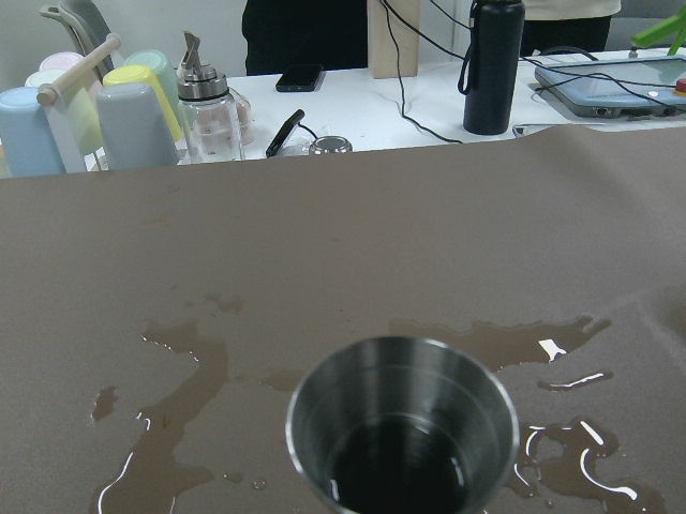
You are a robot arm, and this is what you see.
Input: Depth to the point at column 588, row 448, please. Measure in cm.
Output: 22.4
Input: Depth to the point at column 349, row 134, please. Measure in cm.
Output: 80.9
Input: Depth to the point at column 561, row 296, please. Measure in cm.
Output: 30.8
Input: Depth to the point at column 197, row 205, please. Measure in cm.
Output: 42.2
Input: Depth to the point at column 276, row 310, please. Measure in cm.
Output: 31.0
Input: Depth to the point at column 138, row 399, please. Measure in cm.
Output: 25.7
